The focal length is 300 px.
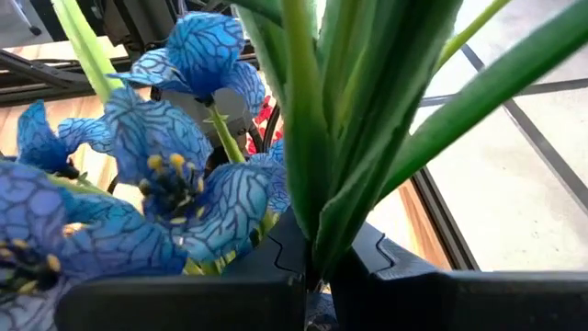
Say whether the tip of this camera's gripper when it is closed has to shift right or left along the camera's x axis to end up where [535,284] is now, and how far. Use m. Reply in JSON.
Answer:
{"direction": "right", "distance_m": 0.018}

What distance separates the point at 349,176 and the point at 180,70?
0.069 m

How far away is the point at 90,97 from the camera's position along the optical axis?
502 millimetres

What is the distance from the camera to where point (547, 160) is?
1.396 meters

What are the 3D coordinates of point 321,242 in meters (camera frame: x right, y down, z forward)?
(0.007, 0.019, 0.073)

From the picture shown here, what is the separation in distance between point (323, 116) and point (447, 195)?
56.27 inches

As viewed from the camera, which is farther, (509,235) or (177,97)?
(509,235)

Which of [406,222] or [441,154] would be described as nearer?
[406,222]

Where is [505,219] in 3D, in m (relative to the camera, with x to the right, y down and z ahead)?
(0.897, 0.235, 1.242)

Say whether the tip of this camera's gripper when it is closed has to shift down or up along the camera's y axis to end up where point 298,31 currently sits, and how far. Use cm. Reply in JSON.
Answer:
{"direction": "up", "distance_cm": 4.6}

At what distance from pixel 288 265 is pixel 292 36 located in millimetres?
48

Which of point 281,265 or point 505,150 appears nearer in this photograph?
point 281,265

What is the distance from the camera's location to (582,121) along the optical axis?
1519 mm

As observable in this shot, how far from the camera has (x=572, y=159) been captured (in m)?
1.394

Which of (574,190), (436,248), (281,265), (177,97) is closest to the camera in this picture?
(281,265)

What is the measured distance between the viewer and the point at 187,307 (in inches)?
1.38

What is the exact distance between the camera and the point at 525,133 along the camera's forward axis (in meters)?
1.489

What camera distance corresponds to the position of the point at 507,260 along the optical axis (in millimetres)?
1148

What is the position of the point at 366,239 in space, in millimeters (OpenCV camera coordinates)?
(18, 19, 73)

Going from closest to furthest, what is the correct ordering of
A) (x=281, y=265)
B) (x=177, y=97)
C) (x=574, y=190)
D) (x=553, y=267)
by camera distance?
(x=281, y=265)
(x=177, y=97)
(x=553, y=267)
(x=574, y=190)

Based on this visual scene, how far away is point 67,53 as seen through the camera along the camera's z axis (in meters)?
0.558

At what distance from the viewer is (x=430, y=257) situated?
334mm

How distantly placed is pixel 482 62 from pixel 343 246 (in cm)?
216.9

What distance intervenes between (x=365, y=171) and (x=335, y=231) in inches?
0.64

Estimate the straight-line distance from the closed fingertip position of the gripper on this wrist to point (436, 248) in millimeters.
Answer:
288

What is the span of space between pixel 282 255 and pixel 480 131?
5.738 feet

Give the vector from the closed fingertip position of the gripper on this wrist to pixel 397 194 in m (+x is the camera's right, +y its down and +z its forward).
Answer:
(0.123, 0.021, 0.271)
